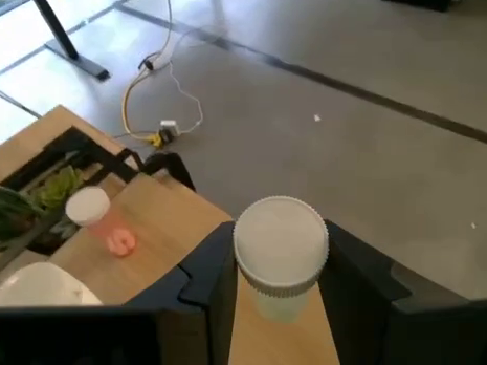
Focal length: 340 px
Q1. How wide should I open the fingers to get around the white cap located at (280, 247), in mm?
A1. ~24 millimeters

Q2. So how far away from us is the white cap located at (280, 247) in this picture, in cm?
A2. ~8.9 centimeters

